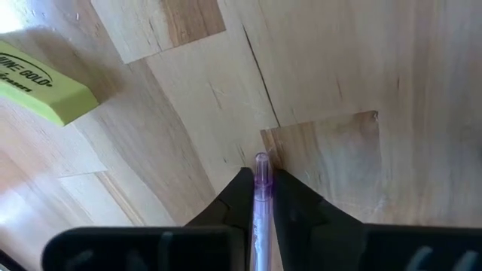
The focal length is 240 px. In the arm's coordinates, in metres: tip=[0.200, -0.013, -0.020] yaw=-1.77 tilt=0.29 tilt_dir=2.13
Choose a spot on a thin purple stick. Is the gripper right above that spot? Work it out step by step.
Thin purple stick: pixel (262, 197)
Going straight down, the gripper lands at: (265, 180)
Error right in the image ≈ 0.000 m
Error up in the image ≈ -0.005 m
Image right, in the arm's axes = (cos(yaw), sin(yaw)) = (cos(-1.77), sin(-1.77)) = (-0.198, -0.980)
Image up, in the arm's axes = (-sin(yaw), cos(yaw)) = (0.980, -0.198)
Move = error right · image right + error up · image up = 0.000 · (-0.198, -0.980) + (-0.005) · (0.980, -0.198) = (-0.005, 0.001) m
Goal = tip + move = (0.200, -0.013) + (-0.005, 0.001) = (0.195, -0.012) m
Length of the move = √((-0.005)² + 0.001²) = 0.005 m
Lined up (within 0.02 m)? 0.005 < 0.02, so yes
